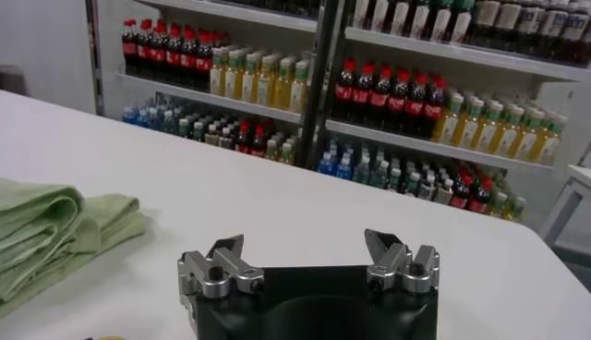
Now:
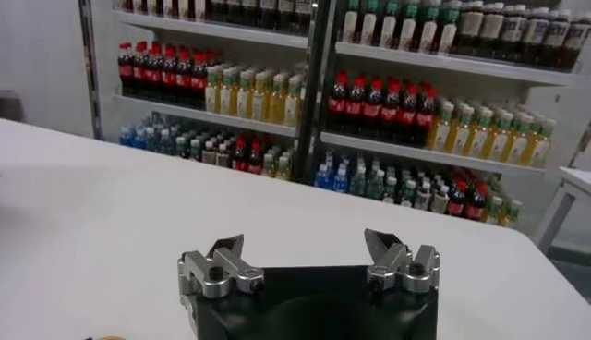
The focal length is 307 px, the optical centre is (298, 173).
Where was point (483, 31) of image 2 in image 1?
[498, 22]
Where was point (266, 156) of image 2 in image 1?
[269, 142]
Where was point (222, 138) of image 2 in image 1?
[225, 121]
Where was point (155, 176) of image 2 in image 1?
[156, 156]
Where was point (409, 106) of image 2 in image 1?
[417, 97]
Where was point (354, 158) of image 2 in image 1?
[358, 148]
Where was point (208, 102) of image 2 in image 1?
[212, 84]
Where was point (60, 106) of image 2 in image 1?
[63, 83]
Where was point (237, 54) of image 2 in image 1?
[244, 35]
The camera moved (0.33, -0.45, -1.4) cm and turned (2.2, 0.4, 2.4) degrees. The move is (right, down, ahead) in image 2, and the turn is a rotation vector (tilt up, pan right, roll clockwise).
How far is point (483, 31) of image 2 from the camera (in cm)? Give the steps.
Match in image 1: (498, 22)
Lens distortion: small
Corrected for the turn = (498, 22) rotated by (-2.2, -0.4, -2.4) degrees = (485, 29)
Disparity in x = 485 - 483 = 2 px, too small to triangulate
Estimated depth: about 110.6 cm
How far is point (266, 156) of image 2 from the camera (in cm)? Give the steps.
Match in image 1: (269, 142)
Lens distortion: small
Corrected for the turn = (269, 142) rotated by (-2.2, -0.4, -2.4) degrees = (266, 155)
Disparity in y = 155 - 156 = -1 px, too small to triangulate
Estimated depth: about 137.8 cm
